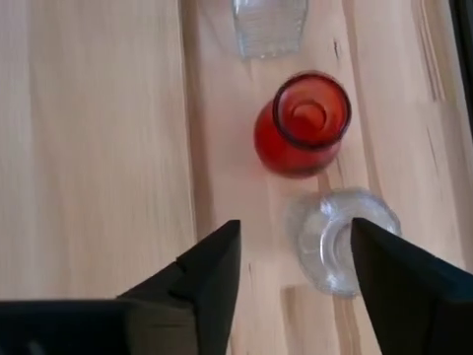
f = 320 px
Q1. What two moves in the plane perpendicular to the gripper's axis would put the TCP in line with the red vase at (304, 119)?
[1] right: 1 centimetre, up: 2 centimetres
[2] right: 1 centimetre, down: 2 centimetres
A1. 1

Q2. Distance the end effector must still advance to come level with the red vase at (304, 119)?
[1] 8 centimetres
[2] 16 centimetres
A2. 1

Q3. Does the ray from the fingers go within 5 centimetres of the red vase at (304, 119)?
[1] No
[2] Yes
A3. 2

